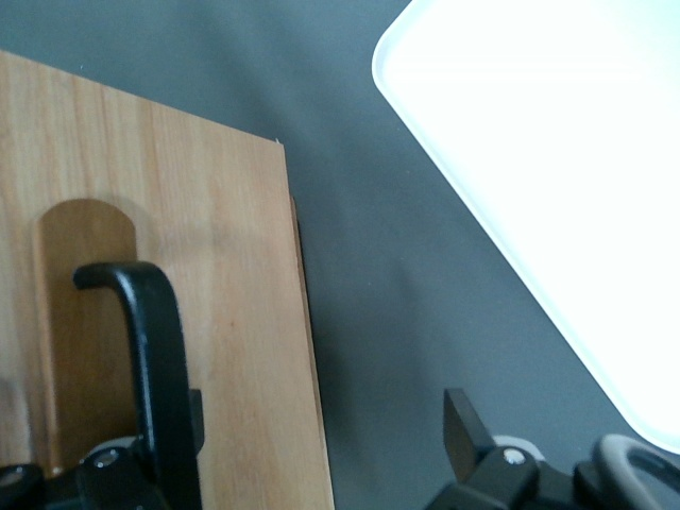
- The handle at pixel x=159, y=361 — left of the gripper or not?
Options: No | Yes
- Yes
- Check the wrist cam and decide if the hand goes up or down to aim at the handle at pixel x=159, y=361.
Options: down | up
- up
